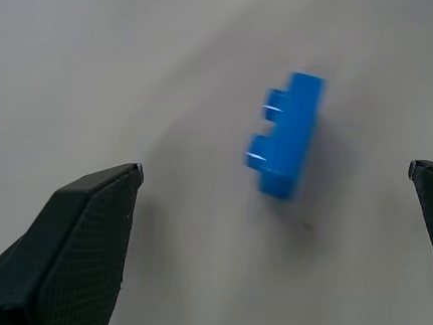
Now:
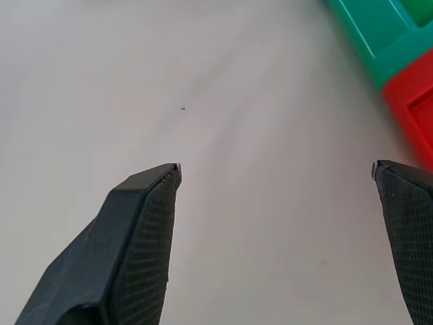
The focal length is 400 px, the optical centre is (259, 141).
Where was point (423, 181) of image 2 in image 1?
on the gripper
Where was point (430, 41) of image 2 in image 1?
out of view
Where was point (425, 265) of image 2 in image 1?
on the gripper
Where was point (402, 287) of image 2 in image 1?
on the gripper
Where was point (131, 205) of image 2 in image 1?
on the gripper
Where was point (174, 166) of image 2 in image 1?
on the gripper
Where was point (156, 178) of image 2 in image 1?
on the gripper
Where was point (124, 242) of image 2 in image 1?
on the gripper
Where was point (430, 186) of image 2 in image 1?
on the gripper
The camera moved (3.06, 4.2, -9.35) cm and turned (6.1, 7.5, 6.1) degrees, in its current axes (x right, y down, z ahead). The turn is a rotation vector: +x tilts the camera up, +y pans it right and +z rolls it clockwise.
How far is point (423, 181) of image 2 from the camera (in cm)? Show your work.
Same point in image 1: it moves with the camera, so can't triangulate
Depth ≈ 7.9 cm
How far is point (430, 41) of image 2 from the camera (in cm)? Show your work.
Same point in image 1: out of view, so can't triangulate
Depth ≈ 17.6 cm
